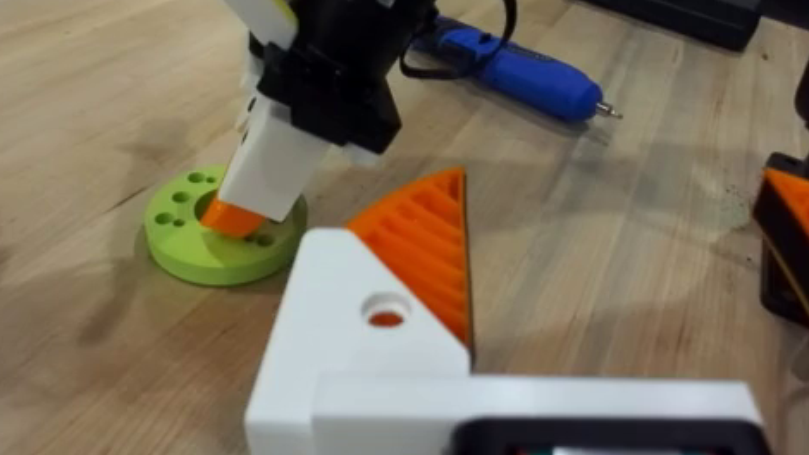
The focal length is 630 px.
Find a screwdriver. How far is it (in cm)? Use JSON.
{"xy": [515, 76], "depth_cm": 55.3}
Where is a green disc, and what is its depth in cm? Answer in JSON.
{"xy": [205, 255], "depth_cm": 34.0}
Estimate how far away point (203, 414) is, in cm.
28.6
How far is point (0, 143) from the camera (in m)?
0.41
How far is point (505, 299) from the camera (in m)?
0.38
